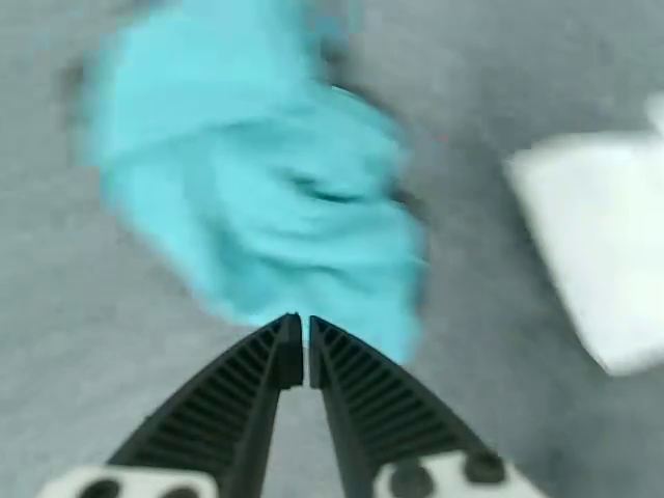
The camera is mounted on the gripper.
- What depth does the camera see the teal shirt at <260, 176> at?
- Roughly 24.0cm from the viewpoint.
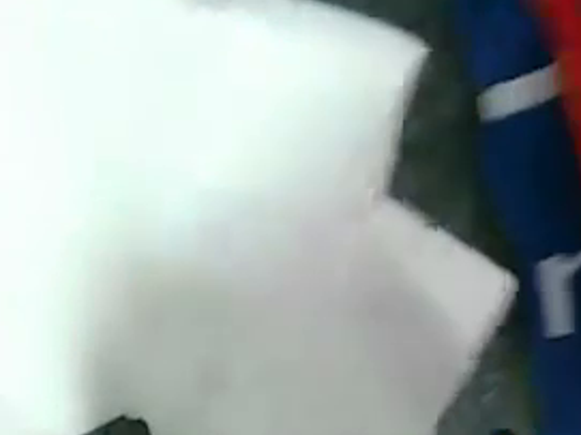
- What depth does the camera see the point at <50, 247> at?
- Roughly 14.2cm from the viewpoint.
